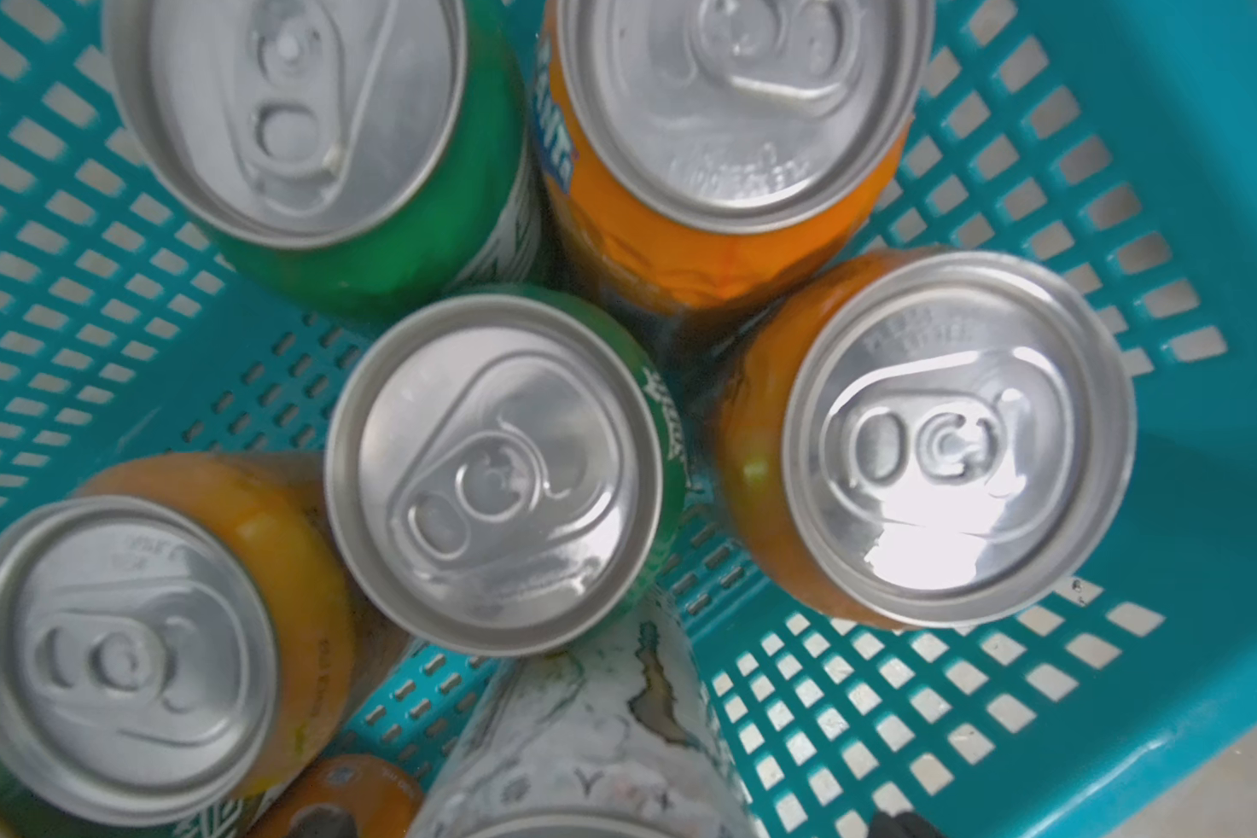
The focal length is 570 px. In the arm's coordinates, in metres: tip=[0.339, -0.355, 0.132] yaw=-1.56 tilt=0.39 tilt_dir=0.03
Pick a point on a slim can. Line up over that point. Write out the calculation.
Slim can: pixel (509, 454)
Going straight down, the gripper lands at: (592, 823)
Error right in the picture ≈ -0.011 m
Error up in the picture ≈ 0.057 m
Picture right, in the arm's axes = (cos(yaw), sin(yaw)) = (cos(-1.56), sin(-1.56)) = (0.011, -1.000)
Picture up, in the arm's axes = (-sin(yaw), cos(yaw)) = (1.000, 0.011)
Move = error right * picture right + error up * picture up = -0.011 * (0.011, -1.000) + 0.057 * (1.000, 0.011) = (0.057, 0.012) m
Goal = tip + move = (0.339, -0.355) + (0.057, 0.012) = (0.396, -0.343) m
Length of the move = sqrt(0.057^2 + 0.012^2) = 0.058 m
Already lined up (within 0.02 m)? 0.058 >= 0.02, so no
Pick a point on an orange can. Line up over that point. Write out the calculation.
Orange can: pixel (924, 436)
Going straight down, the gripper lands at: (592, 823)
Error right in the picture ≈ 0.050 m
Error up in the picture ≈ 0.059 m
Picture right, in the arm's axes = (cos(yaw), sin(yaw)) = (cos(-1.56), sin(-1.56)) = (0.011, -1.000)
Picture up, in the arm's axes = (-sin(yaw), cos(yaw)) = (1.000, 0.011)
Move = error right * picture right + error up * picture up = 0.050 * (0.011, -1.000) + 0.059 * (1.000, 0.011) = (0.060, -0.049) m
Goal = tip + move = (0.339, -0.355) + (0.060, -0.049) = (0.399, -0.404) m
Length of the move = sqrt(0.060^2 + (-0.049)^2) = 0.077 m
Already lined up (within 0.02 m)? 0.077 >= 0.02, so no
